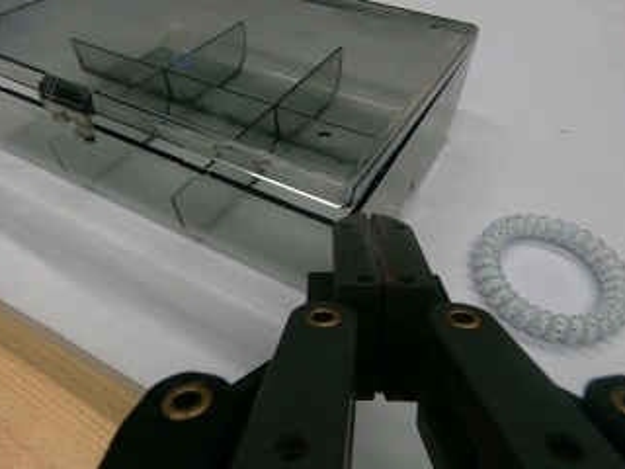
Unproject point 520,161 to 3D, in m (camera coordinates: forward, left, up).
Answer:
(0.189, -0.095, 0.033)

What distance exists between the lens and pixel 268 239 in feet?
0.411

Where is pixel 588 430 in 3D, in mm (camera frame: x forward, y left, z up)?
(47, -32, -23)

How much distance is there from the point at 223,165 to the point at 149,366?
63 millimetres

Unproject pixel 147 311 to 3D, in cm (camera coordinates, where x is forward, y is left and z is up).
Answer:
(13.9, 5.3, -2.5)

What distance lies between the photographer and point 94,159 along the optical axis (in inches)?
5.85

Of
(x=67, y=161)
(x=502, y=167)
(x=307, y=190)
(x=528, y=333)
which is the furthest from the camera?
(x=502, y=167)

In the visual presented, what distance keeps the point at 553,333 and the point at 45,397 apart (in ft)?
0.531

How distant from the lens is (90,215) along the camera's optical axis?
168mm

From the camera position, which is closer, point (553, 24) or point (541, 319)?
point (541, 319)

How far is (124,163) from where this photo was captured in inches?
5.46

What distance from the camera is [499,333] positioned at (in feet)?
0.215

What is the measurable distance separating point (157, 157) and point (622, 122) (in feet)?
0.733

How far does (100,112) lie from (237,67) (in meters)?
0.120

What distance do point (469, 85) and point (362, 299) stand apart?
0.200m

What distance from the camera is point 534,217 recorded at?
0.516ft

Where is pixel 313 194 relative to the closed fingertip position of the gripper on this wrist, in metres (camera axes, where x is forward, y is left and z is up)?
(-0.007, 0.014, 0.016)

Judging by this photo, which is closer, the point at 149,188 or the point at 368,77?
the point at 149,188

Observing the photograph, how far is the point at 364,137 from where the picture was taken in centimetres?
19.8

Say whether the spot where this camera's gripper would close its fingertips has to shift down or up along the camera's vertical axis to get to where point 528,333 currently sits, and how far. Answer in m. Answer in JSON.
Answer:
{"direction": "down", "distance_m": 0.025}

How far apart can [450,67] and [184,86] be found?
11.4 cm

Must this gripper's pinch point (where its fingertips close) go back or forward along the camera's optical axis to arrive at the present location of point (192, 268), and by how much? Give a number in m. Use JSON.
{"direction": "forward", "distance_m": 0.039}

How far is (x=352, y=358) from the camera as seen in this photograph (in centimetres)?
6.1

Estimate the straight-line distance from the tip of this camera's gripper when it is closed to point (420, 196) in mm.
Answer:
72

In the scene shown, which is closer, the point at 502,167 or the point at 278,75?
the point at 502,167

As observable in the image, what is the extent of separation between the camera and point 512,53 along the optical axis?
259 mm

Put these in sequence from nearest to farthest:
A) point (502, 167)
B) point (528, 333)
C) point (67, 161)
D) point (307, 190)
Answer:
point (307, 190)
point (528, 333)
point (67, 161)
point (502, 167)
